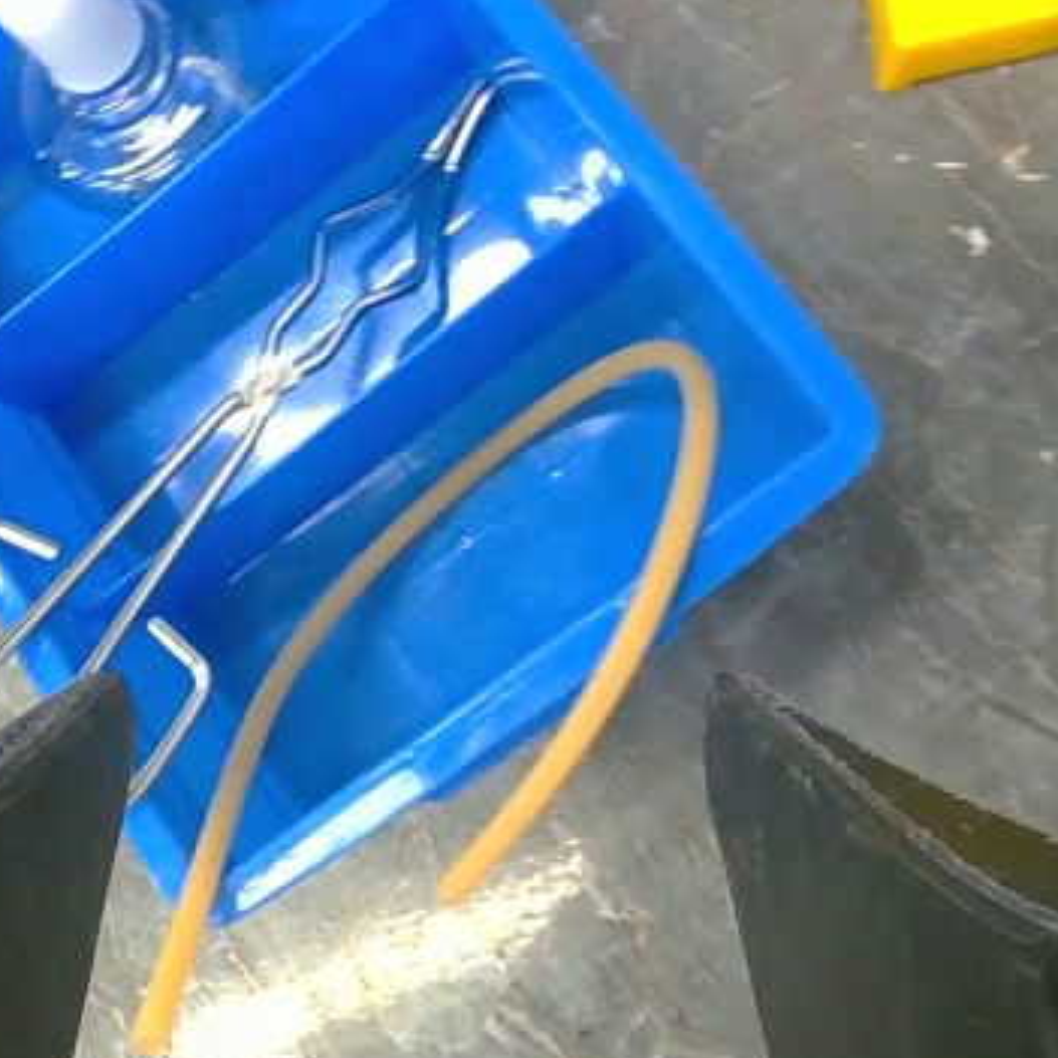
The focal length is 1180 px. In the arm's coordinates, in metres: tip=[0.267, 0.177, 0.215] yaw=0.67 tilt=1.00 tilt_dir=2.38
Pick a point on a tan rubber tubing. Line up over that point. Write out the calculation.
Tan rubber tubing: pixel (661, 354)
Going straight down, the gripper lands at: (533, 707)
Error right in the picture ≈ 0.031 m
Error up in the picture ≈ 0.089 m
Picture right, in the arm's axes = (cos(yaw), sin(yaw)) = (cos(0.67), sin(0.67)) = (0.784, 0.621)
Picture up, in the arm's axes = (-sin(yaw), cos(yaw)) = (-0.621, 0.784)
Move = error right · picture right + error up · picture up = 0.031 · (0.784, 0.621) + 0.089 · (-0.621, 0.784) = (-0.031, 0.089) m
Goal = tip + move = (0.267, 0.177) + (-0.031, 0.089) = (0.236, 0.266) m
Distance to move = √((-0.031)² + 0.089²) = 0.094 m
Already lined up (within 0.02 m)? 0.094 ≥ 0.02, so no
